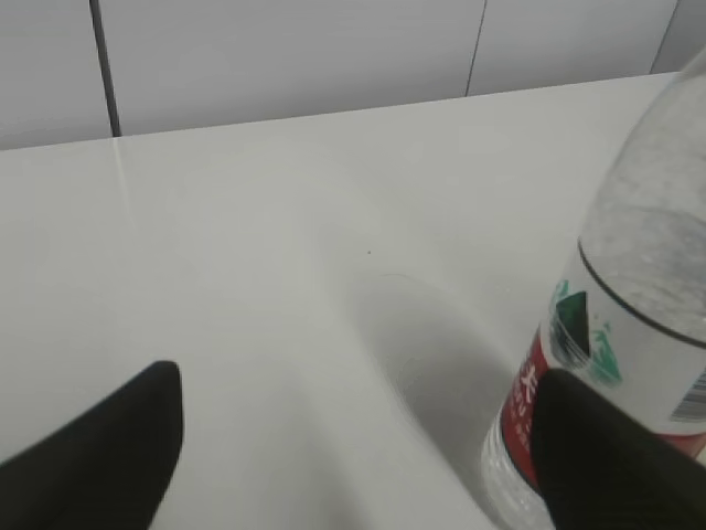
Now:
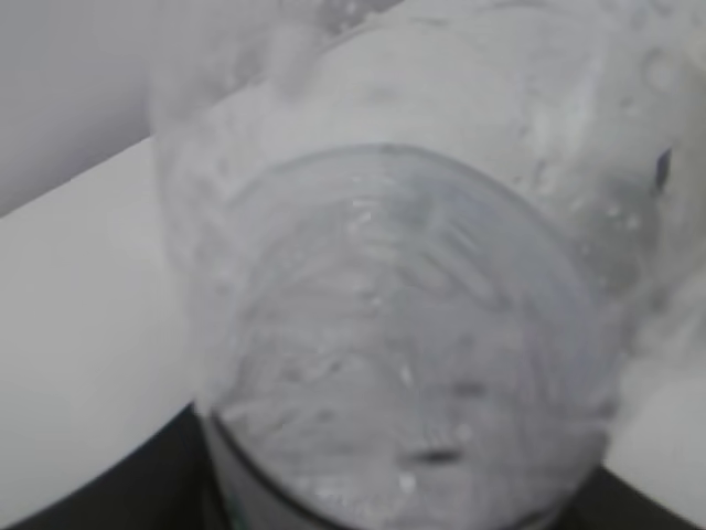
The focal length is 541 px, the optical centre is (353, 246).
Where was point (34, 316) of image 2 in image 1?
[254, 181]
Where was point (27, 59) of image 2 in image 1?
[306, 16]
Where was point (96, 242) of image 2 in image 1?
[304, 154]
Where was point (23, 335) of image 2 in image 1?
[245, 188]
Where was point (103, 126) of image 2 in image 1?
[328, 85]
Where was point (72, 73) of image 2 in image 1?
[328, 38]
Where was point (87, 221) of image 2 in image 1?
[300, 141]
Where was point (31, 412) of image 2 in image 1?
[243, 230]
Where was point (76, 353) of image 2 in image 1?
[279, 210]
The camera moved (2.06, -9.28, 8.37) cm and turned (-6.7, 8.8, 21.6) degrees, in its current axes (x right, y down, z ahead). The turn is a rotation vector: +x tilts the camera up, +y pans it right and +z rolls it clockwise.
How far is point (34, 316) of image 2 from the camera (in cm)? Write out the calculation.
Match in image 1: (254, 181)
Lens distortion: small
Corrected for the turn = (254, 181) rotated by (6.7, -8.8, -21.6) degrees = (134, 173)
Disparity in y = 173 - 316 = -143 px
Pixels from centre = 173 - 246 = -73 px
Depth = (focal length * move down - pixels from centre * move ahead) / disparity = (541 * (-9.28) - (-73) * 8.37) / (-143) = (-5020.48 - (-611.01)) / (-143) = -4409.47 / (-143) = 30.8 cm
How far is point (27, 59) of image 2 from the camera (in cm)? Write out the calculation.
Match in image 1: (306, 16)
Lens distortion: small
Corrected for the turn = (306, 16) rotated by (6.7, -8.8, -21.6) degrees = (114, -18)
Disparity in x = 114 - 27 = 87 px
Pixels from centre = 114 - 353 = -239 px
Depth = (focal length * move right - pixels from centre * move ahead) / disparity = (541 * 2.06 - (-239) * 8.37) / 87 = (1114.46 - (-2000.43)) / 87 = 3114.89 / 87 = 35.8 cm
